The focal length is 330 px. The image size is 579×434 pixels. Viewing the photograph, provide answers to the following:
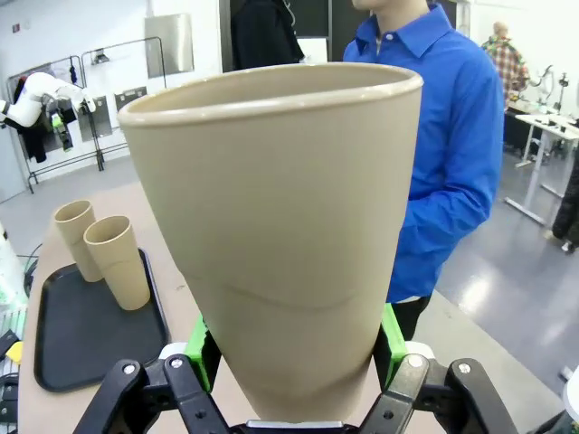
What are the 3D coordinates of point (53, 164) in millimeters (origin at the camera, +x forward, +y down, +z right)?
(3295, -772, -3015)

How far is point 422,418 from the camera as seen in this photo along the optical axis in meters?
0.357

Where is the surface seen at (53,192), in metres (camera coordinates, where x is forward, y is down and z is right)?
(3.062, -0.386, -2.769)

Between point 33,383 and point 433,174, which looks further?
point 433,174

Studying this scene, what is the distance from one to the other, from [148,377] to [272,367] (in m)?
0.040

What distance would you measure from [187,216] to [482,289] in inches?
82.82

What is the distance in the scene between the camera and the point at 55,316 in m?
0.506

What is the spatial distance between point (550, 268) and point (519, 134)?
8.130 ft

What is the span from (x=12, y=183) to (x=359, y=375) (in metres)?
4.602

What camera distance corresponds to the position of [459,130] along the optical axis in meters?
0.497

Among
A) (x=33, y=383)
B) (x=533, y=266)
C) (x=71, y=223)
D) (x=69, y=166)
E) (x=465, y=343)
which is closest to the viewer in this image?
(x=33, y=383)

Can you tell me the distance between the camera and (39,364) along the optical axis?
40.2 centimetres

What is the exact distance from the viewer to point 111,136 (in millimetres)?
3581

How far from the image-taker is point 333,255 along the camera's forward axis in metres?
0.070

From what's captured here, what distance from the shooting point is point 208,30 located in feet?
11.865

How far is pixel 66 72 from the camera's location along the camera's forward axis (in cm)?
283.8

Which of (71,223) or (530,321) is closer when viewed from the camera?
(71,223)

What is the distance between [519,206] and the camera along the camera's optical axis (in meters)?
2.531

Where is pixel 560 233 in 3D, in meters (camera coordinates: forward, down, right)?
(2.035, 0.065, 2.149)

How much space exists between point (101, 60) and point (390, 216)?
4169mm

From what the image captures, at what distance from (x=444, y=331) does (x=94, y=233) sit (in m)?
1.621

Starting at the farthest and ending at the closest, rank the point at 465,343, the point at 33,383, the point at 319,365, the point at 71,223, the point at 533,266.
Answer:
the point at 533,266
the point at 465,343
the point at 71,223
the point at 33,383
the point at 319,365

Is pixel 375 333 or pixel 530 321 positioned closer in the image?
pixel 375 333
